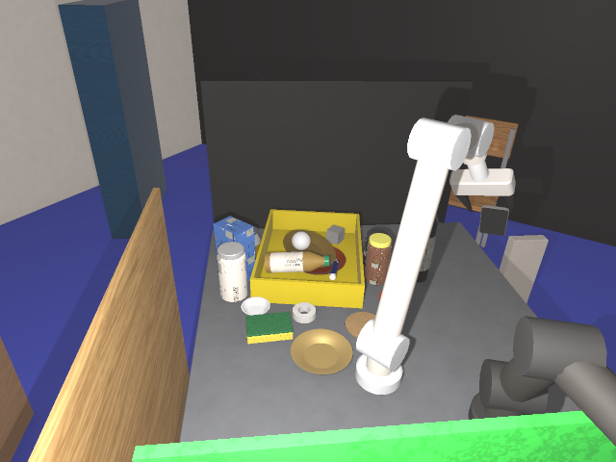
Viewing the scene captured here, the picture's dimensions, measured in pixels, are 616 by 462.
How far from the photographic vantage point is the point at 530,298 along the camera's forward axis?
8.418 feet

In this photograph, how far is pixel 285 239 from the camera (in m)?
1.361

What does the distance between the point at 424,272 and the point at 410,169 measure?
0.509 m

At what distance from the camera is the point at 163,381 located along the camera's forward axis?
1405mm

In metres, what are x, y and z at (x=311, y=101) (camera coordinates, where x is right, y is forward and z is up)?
(0.011, 1.490, 0.433)

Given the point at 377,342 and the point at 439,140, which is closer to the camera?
the point at 439,140

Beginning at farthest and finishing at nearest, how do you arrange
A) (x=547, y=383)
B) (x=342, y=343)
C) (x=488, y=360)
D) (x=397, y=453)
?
(x=342, y=343) > (x=488, y=360) > (x=547, y=383) > (x=397, y=453)

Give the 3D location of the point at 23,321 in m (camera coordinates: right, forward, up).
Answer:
(-1.469, 2.304, -0.470)

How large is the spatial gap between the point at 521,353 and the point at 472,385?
34.1cm

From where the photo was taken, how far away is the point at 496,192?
1.106 meters

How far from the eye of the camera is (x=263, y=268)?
52.74 inches

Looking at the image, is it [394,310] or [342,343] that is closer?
[394,310]

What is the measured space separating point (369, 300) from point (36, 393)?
62.84 inches

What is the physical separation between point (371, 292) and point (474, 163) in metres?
0.451

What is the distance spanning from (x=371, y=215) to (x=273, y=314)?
0.749m

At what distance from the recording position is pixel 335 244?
1.462 meters

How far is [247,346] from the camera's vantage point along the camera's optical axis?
1.065 m

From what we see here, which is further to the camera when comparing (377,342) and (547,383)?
(377,342)

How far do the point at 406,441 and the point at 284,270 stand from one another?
2.240 ft

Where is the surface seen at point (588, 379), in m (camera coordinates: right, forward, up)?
(0.382, 0.608, -0.203)

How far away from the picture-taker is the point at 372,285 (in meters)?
1.283

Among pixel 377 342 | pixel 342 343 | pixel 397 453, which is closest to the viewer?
pixel 397 453

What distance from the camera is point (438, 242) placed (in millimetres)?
1499
